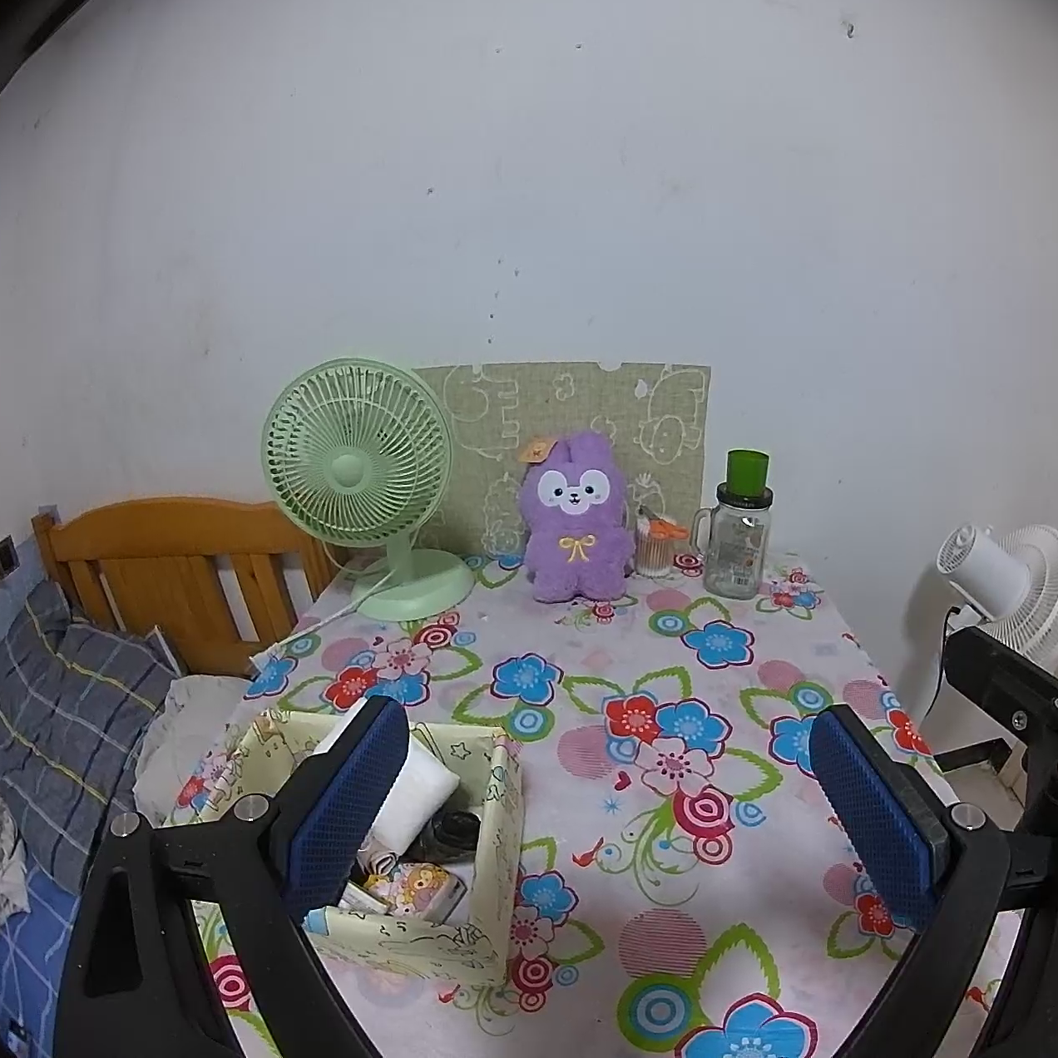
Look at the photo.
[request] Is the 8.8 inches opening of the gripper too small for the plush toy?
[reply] Nope
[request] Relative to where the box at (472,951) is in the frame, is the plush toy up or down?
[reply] Up
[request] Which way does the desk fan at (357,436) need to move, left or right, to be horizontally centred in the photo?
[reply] Right
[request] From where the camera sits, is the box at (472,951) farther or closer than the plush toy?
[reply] Closer
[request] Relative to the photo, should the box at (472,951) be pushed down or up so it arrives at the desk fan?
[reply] Up
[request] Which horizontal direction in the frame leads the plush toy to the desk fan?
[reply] Left
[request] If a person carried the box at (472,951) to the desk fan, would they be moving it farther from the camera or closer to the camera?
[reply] Farther
